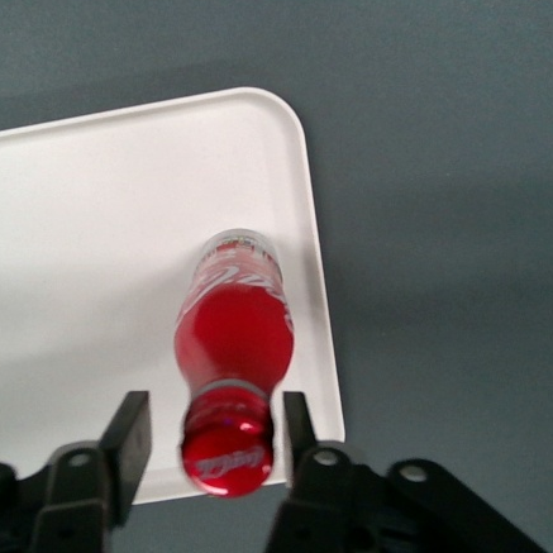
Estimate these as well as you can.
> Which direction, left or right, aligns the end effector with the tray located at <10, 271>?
It's left for the tray located at <10, 271>.
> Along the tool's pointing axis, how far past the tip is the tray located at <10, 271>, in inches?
6.3 inches in the pointing direction.
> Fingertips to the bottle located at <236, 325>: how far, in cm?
I estimate 3.6 centimeters.
